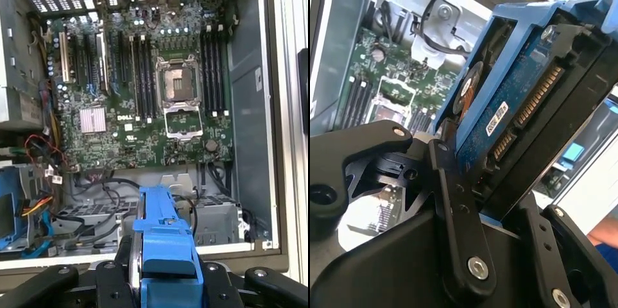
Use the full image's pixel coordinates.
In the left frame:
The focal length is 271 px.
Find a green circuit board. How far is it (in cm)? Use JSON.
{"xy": [141, 102], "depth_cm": 48.4}
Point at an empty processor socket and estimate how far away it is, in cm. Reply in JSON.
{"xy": [178, 82], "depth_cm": 48.3}
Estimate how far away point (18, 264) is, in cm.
35.0
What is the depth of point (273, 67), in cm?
34.5
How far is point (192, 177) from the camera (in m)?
0.51
